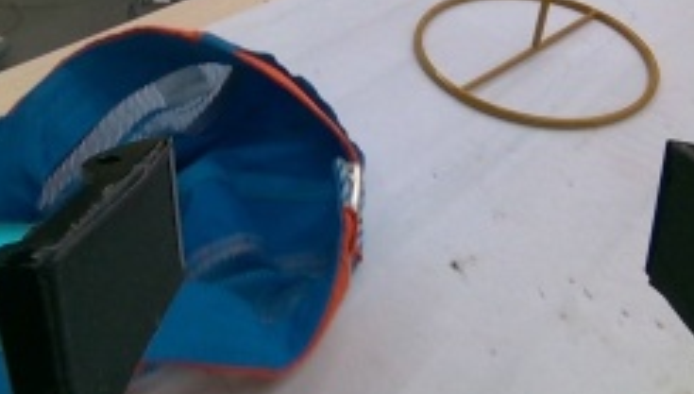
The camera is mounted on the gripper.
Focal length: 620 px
I need to know if the cap @ (236, 185) is closer than 13 cm to the camera. True or false?
Answer:
False
Farther one, the point at (4, 97) or the point at (525, 321)?
Answer:
point at (4, 97)
Range to the point at (539, 80) in centimetres?
Answer:
38.5
how far is the cap @ (236, 185) from the point at (675, 41) in real life
I need it in centimetres.
Answer:
32.9
The point at (675, 41) is how far from the camera in centimetres?
Answer:
42.2
